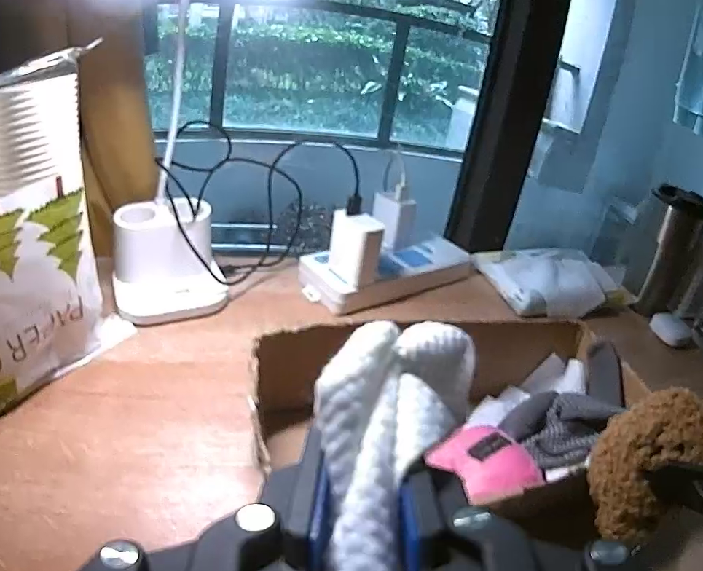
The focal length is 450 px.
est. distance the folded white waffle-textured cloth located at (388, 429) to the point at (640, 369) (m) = 0.426
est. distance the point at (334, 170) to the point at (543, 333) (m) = 1.530
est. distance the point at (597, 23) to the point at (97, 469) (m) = 2.525
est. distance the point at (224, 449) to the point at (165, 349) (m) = 0.110
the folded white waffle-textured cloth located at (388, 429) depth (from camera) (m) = 0.102
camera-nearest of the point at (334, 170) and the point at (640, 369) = point at (640, 369)
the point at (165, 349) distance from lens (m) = 0.330
